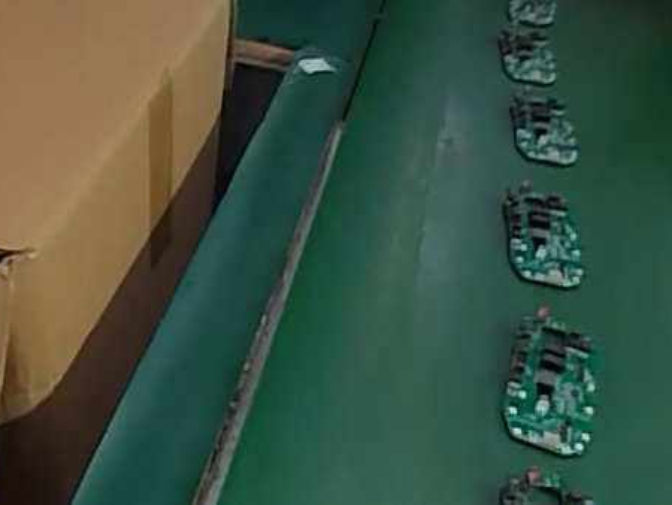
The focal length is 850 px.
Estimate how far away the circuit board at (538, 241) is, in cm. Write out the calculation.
Endpoints: (527, 181), (527, 281)
True size ≈ 6.5 cm
Apparent size = 281 - 181 = 100 px
Distance from the camera = focal length · true size / apparent size = 850 · 6.5 / 100 = 55.2 cm
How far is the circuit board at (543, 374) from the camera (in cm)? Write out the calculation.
Endpoints: (545, 310), (530, 445)
True size ≈ 7.2 cm
Apparent size = √((545 - 530)² + (445 - 310)²) = 136 px
Distance from the camera = focal length · true size / apparent size = 850 · 7.2 / 136 = 45.0 cm
